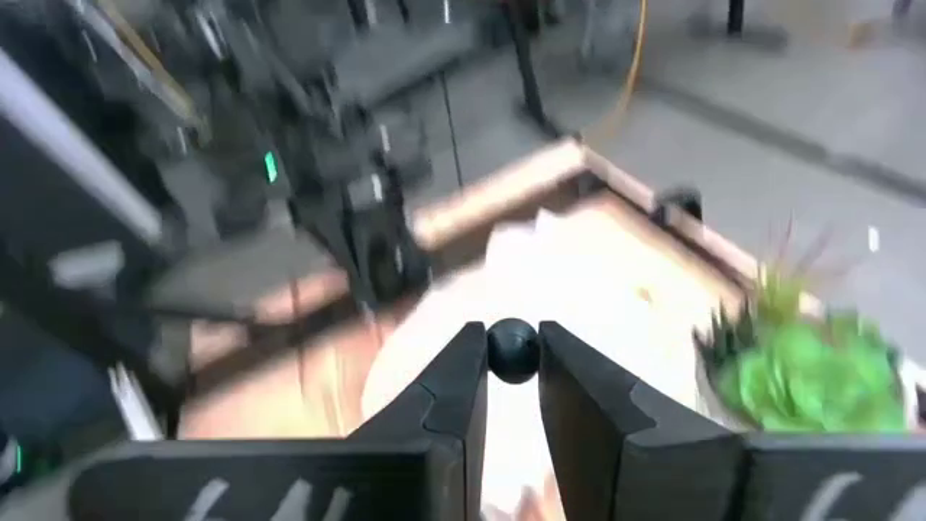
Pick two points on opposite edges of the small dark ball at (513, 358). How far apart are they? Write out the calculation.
Physical size ≈ 1.4 cm
Edges: (513, 319), (513, 384)
Apparent size = 384 − 319 = 65 px
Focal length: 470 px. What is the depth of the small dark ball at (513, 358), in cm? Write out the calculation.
Depth = focal length × physical size ÷ apparent size = 470 × 1.4 ÷ 65 = 10.1 cm
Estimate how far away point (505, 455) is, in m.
0.452
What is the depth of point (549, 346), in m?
0.092
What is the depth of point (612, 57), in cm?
279.1
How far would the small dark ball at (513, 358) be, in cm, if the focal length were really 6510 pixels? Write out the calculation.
Depth = focal length × physical size ÷ apparent size = 6510 × 1.4 ÷ 65 = 140.2 cm
